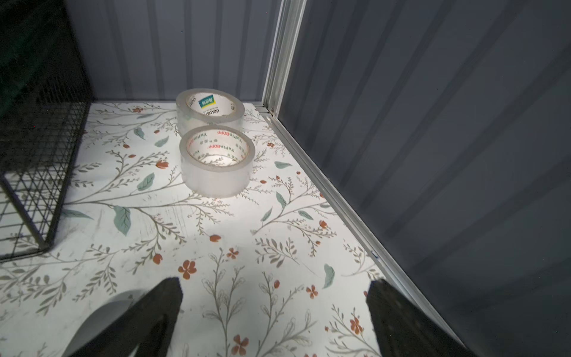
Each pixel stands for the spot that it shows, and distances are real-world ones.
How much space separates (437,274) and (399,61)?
259 millimetres

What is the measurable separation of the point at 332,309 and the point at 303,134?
313mm

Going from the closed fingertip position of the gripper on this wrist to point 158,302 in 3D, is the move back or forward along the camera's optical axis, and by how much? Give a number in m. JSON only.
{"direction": "back", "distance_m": 0.017}

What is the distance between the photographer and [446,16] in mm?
213

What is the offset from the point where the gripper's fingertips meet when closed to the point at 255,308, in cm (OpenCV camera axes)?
(-2.1, 6.9, 9.6)

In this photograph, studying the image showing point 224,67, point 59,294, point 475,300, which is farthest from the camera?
point 224,67

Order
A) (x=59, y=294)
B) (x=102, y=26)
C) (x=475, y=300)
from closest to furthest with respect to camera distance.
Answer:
(x=59, y=294)
(x=475, y=300)
(x=102, y=26)

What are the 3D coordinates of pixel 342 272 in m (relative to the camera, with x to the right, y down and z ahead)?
(0.080, 0.111, 0.246)

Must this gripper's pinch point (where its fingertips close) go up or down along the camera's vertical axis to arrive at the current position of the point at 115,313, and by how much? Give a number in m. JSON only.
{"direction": "down", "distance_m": 0.044}

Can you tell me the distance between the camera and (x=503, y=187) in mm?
195

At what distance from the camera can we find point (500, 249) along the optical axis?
0.203 metres

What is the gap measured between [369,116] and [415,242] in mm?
178

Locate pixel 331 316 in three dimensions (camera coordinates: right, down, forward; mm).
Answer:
(56, 135, 205)

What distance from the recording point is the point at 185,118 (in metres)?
0.307

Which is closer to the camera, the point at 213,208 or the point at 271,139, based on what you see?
the point at 213,208

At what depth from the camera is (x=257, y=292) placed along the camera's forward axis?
0.202m

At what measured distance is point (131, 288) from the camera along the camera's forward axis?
0.589 feet

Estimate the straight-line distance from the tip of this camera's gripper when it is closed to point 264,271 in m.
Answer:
0.135

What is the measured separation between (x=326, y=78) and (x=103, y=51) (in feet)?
1.250

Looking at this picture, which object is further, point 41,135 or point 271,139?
point 271,139

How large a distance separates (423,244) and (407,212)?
0.134 ft

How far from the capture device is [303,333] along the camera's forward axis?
0.617 ft

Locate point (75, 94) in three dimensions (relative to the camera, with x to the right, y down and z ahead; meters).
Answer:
(-0.330, -0.124, 0.327)

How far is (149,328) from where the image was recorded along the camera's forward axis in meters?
0.072

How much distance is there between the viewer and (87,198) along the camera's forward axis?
0.225 m

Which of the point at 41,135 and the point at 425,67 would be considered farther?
the point at 41,135

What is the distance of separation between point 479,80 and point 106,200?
1.362ft
